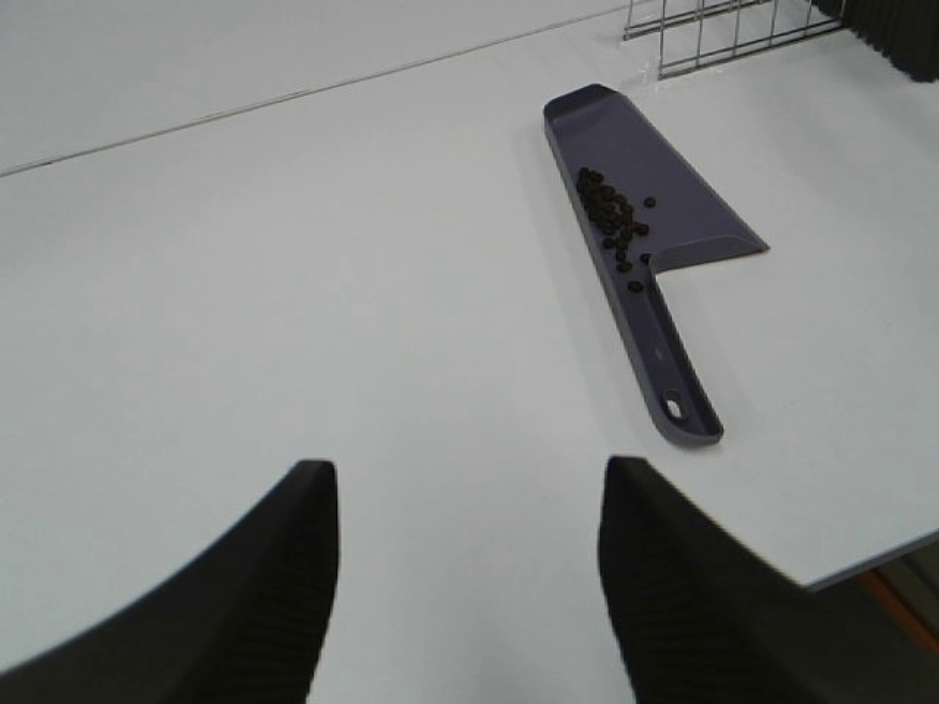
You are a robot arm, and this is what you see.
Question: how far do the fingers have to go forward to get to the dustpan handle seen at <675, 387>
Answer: 283 millimeters

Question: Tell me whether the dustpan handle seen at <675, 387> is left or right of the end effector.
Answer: right

